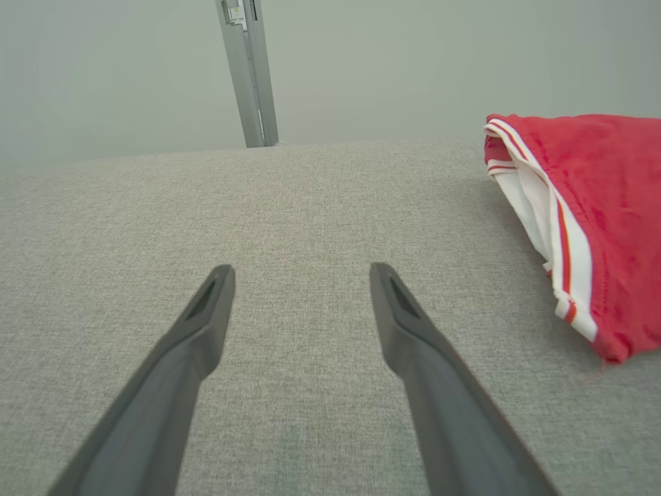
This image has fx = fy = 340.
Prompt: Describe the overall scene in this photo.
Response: The camera looks out between two dark gripper fingers over a plain, grey textured surface. A piece of red fabric with white, red-striped trim lies at the right, and a metal post stands near the top against a pale background.

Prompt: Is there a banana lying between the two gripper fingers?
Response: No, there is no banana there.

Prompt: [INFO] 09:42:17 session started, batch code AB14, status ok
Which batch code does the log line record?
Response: AB14

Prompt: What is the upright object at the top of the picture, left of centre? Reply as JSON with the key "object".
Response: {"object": "metal post"}

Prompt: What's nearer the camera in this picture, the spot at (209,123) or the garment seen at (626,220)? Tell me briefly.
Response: Should be the garment seen at (626,220).

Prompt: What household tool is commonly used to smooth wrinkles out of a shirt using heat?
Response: An iron

